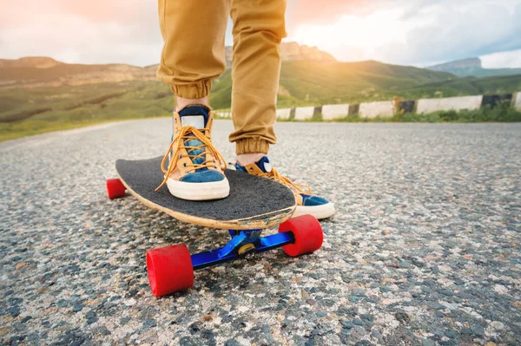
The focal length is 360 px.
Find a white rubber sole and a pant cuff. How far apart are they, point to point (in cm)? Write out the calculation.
White rubber sole: at (199, 190), depth ≈ 61.9 cm
Pant cuff: at (193, 89), depth ≈ 71.4 cm
Offset in the image plane ≈ 19.5 cm
Depth offset = 71.4 − 61.9 = 9.5 cm
Straight-line distance = √(offset in the image plane² + depth offset²) = √(19.5² + 9.5²) = 21.7 cm
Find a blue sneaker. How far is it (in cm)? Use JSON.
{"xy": [298, 190], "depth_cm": 78.6}
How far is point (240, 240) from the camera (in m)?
0.541
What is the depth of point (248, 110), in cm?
79.4
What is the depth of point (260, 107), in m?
0.786
